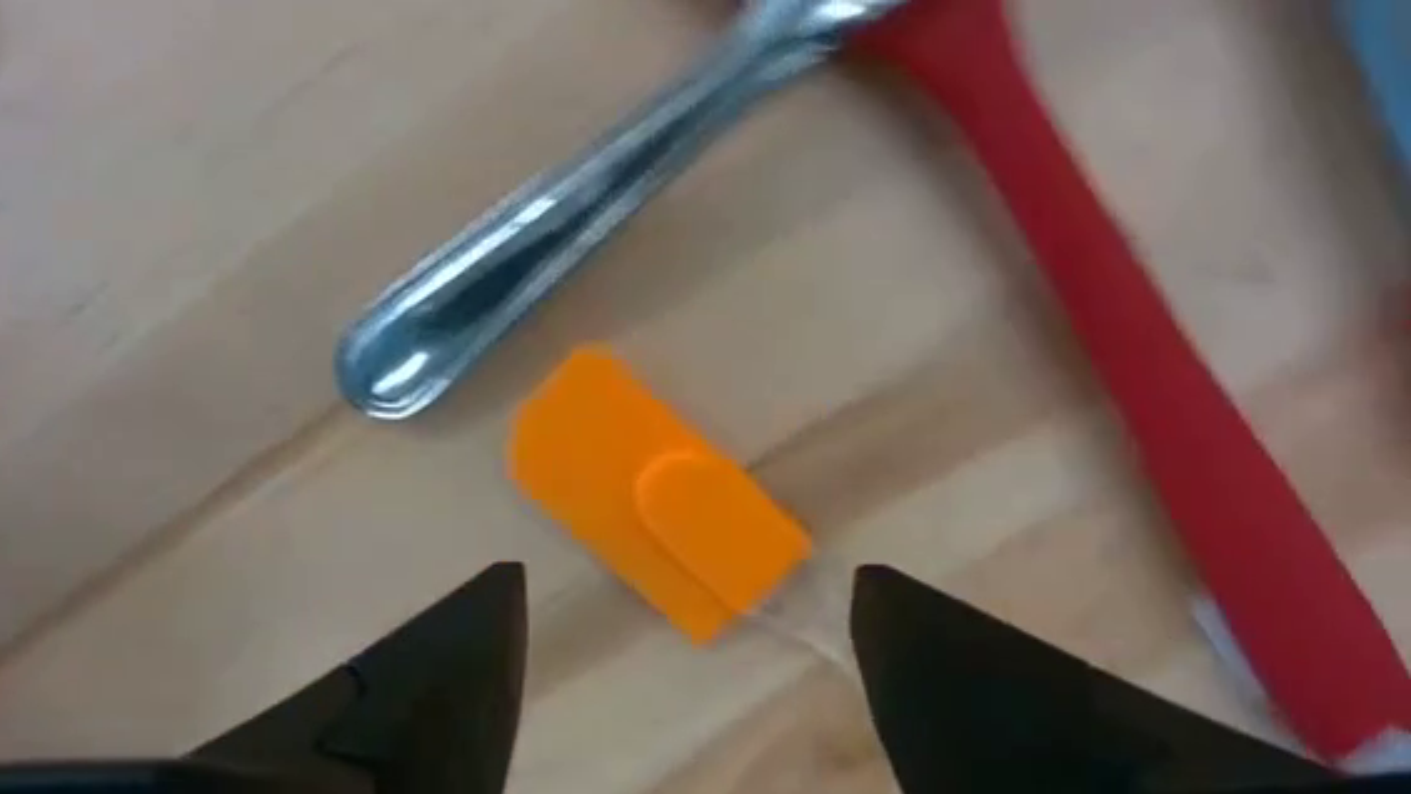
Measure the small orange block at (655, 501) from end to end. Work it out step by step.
Physical size ≈ 5.9 cm
Opposite edges: (534, 393), (764, 597)
Size in the image = √((764 - 534)² + (597 - 393)²) = 307 px
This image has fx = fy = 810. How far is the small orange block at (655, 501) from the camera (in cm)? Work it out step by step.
Depth = focal length × physical size / size in the image = 810 × 5.9 / 307 = 15.6 cm
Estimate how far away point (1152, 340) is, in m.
0.14
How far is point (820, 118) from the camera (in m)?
0.14
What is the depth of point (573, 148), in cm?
14.4
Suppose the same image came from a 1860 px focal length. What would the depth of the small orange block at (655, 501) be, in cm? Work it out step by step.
Depth = focal length × physical size / size in the image = 1860 × 5.9 / 307 = 35.7 cm
